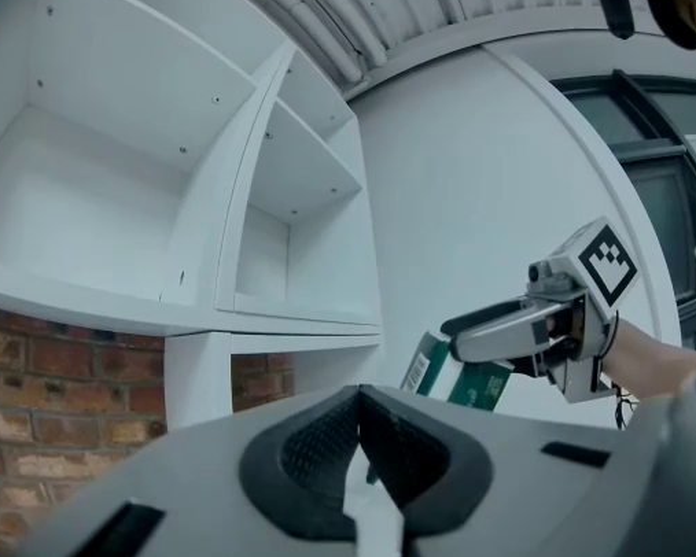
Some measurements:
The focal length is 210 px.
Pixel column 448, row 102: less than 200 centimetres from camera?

Yes.

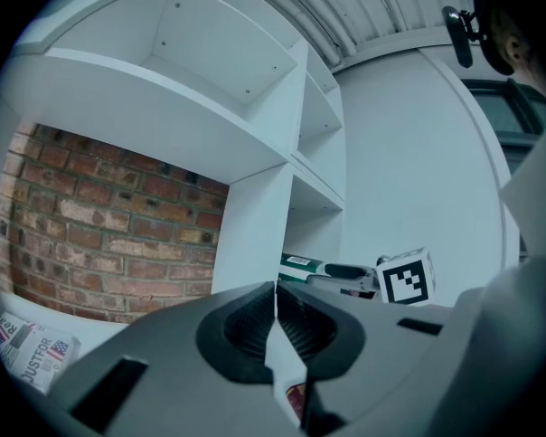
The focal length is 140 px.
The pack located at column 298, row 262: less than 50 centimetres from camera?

Yes.

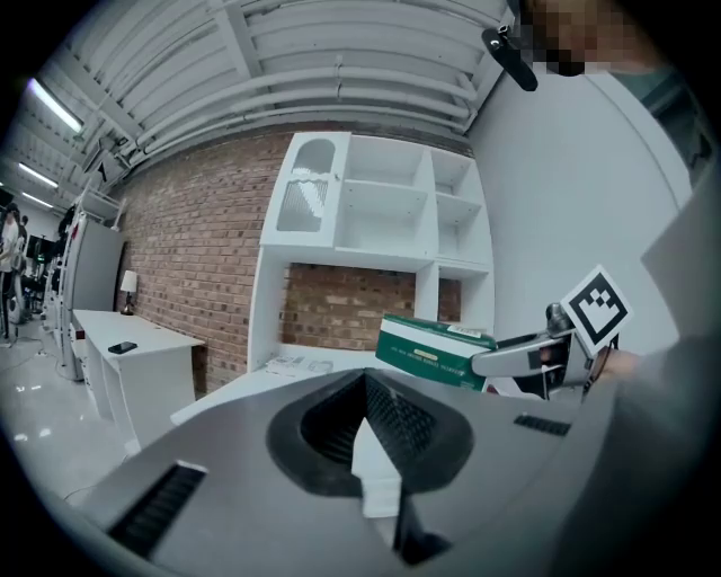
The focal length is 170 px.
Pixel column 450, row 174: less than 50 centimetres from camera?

No.

